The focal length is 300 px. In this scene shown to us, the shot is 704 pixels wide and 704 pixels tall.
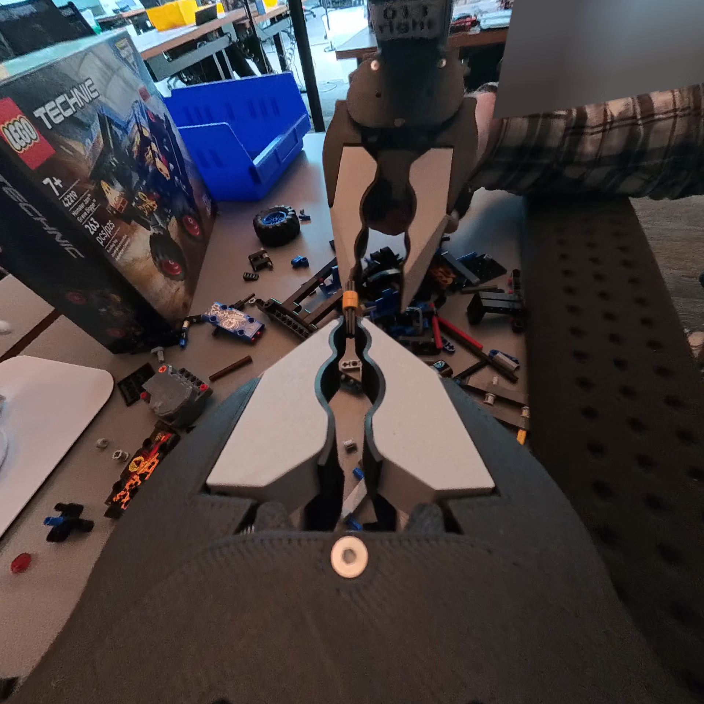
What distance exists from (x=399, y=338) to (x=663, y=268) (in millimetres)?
1506

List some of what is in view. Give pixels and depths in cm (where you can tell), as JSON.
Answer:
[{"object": "blue bin", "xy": [244, 129]}, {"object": "blue-hubbed tyre", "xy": [277, 224], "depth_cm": 35.0}, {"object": "black perforated board", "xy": [609, 343], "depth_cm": 20.2}, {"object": "building-set box", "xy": [95, 183], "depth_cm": 22.4}, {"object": "plaid sleeve", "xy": [590, 152], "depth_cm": 26.7}]

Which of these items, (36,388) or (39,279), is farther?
(36,388)

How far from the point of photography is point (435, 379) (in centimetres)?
9.5

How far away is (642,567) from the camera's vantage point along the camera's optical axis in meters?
0.134

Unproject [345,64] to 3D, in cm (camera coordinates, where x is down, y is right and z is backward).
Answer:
(-334.4, -7.9, -343.3)

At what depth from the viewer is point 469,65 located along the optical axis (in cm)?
126.4

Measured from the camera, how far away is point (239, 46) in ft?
7.263

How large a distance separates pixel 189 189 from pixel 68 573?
1.278 feet

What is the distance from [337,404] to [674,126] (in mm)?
366

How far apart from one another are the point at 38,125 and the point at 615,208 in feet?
1.540

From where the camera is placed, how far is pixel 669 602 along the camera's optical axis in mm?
126

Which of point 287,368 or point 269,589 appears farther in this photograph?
point 287,368

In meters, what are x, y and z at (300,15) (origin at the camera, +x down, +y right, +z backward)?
(-1.244, -0.189, -1.092)

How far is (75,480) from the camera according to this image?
225 millimetres

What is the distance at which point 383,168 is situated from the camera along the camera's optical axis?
202mm

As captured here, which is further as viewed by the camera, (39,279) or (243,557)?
(39,279)

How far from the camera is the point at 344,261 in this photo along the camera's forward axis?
0.620 ft
